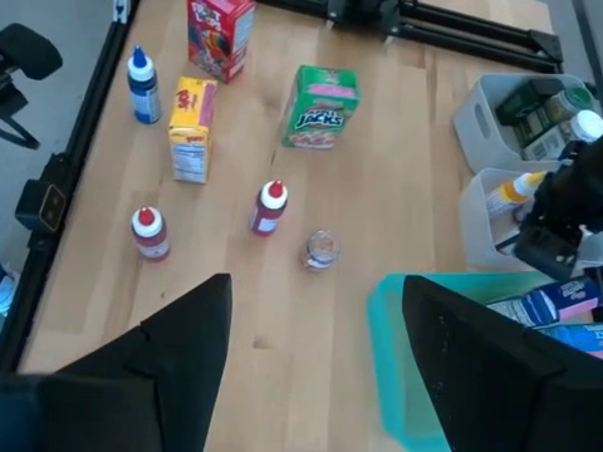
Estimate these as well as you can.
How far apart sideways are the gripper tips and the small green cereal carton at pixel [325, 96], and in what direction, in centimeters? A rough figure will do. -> That's 4cm to the right.
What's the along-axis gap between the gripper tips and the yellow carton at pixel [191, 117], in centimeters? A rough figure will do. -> I'd say 34cm.
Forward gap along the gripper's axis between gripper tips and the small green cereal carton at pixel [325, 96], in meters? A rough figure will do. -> Roughly 0.40m ahead of the tips.
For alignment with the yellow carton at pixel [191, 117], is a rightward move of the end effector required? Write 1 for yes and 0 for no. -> 0
